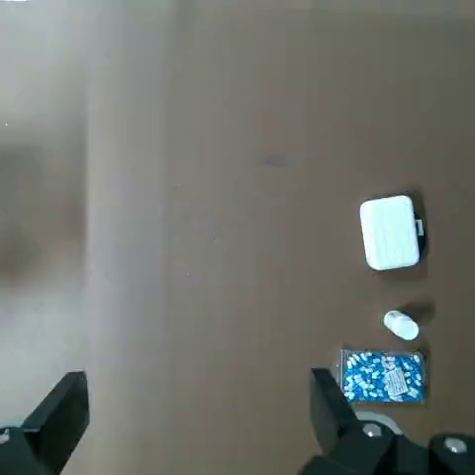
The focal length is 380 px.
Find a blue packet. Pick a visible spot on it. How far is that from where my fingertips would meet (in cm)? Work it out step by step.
Where the fingertips would meet: at (201, 373), depth ≈ 15.6 cm
Blue packet: at (374, 376), depth ≈ 61.9 cm
Ahead = object depth - fingertip depth = 61.9 - 15.6 = 46.3 cm
Right of the fingertips ≈ 25.5 cm
Down from the fingertips ≈ 16.8 cm
Total distance = √(ahead² + right² + down²) = √(46.3² + 25.5² + 16.8²) = 55.5 cm
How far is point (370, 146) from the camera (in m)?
0.604
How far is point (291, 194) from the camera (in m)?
0.613
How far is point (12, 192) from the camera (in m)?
0.631
